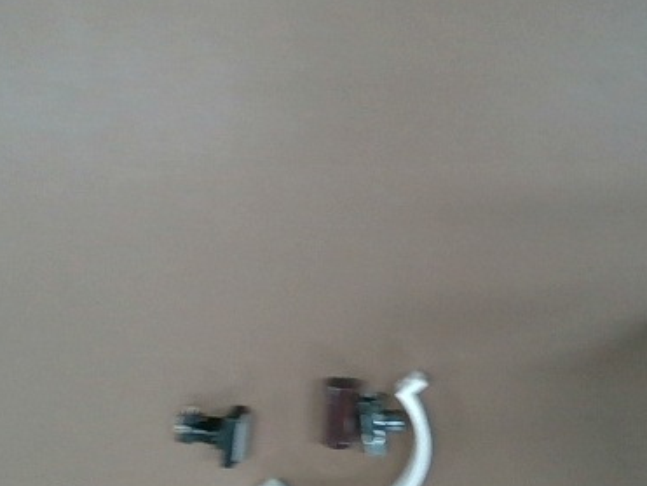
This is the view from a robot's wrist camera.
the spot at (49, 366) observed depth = 630 mm
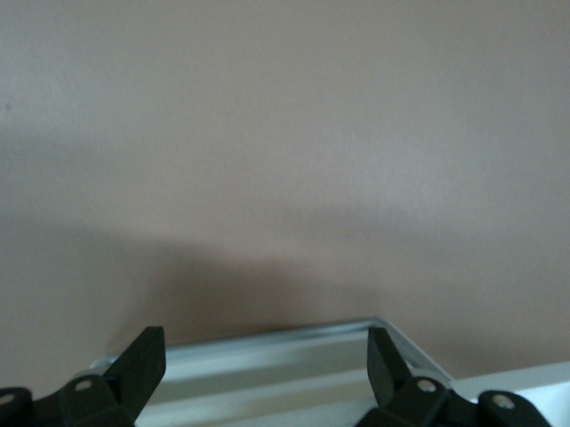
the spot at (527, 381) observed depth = 187 mm
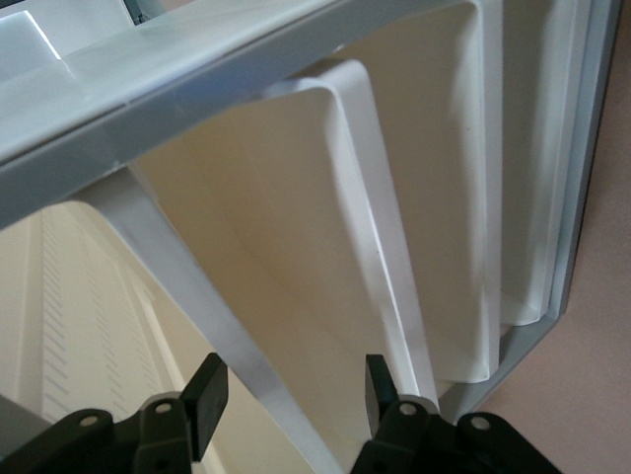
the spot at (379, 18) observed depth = 103 mm
